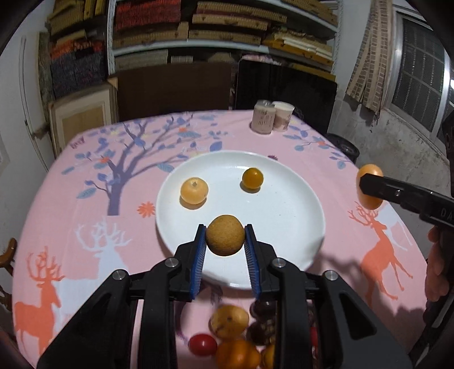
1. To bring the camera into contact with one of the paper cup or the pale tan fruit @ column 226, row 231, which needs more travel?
The paper cup
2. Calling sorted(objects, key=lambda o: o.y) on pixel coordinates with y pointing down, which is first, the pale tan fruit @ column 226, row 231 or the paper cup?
The paper cup
